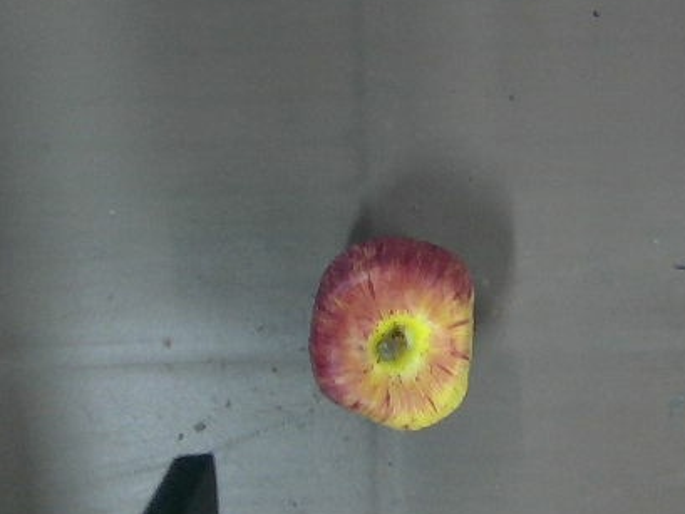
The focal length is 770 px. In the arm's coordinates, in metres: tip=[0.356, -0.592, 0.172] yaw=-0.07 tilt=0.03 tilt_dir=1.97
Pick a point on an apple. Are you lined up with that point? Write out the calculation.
Apple: at (394, 302)
Going straight down, the gripper lands at: (432, 336)
Offset right in the image ~ -0.013 m
Offset up in the image ~ 0.012 m
Image right, in the arm's axes = (cos(yaw), sin(yaw)) = (cos(-0.07), sin(-0.07)) = (0.998, -0.070)
Image up, in the arm's axes = (-sin(yaw), cos(yaw)) = (0.070, 0.998)
Move = offset right * image right + offset up * image up = -0.013 * (0.998, -0.070) + 0.012 * (0.070, 0.998) = (-0.012, 0.013) m
Target = tip + move = (0.356, -0.592) + (-0.012, 0.013) = (0.344, -0.579) m
Distance to move = sqrt((-0.012)**2 + 0.013**2) = 0.018 m
Lined up (within 0.02 m)? 0.018 < 0.02, so yes
